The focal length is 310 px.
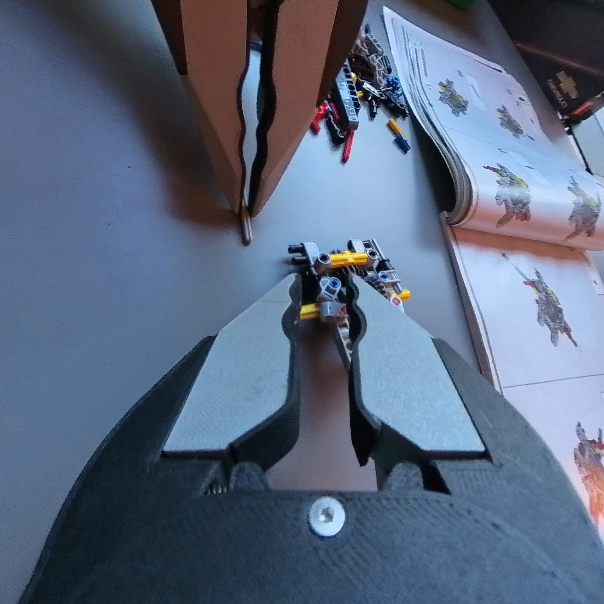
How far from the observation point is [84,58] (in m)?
0.183

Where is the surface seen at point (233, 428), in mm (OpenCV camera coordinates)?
(-15, 28, 69)

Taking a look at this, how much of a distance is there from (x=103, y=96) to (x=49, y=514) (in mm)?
199

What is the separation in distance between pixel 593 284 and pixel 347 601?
36.8 centimetres

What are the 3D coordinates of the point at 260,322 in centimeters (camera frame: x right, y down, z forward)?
(-1.3, 0.7, 10.2)

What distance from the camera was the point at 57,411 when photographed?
0.125 m

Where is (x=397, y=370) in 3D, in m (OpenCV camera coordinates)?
(0.027, 0.019, 0.081)

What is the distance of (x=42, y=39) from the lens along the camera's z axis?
179 millimetres

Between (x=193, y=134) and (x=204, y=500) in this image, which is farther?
(x=193, y=134)

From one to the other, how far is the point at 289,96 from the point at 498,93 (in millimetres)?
349

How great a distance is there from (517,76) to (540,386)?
0.422 meters

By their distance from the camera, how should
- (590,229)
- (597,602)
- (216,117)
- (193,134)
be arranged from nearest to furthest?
(597,602)
(216,117)
(193,134)
(590,229)

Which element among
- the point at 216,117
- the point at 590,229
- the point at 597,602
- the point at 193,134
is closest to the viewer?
the point at 597,602

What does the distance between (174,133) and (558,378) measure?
0.311 metres

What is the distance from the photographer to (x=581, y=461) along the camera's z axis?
0.636 ft

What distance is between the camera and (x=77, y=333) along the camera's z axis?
136mm

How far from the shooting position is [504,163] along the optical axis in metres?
0.248

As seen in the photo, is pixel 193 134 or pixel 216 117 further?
pixel 193 134

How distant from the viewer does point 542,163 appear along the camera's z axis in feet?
0.916

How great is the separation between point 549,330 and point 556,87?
37.9 centimetres

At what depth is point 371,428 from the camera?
0.068 m

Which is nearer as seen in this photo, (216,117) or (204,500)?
(204,500)

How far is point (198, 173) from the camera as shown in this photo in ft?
0.596
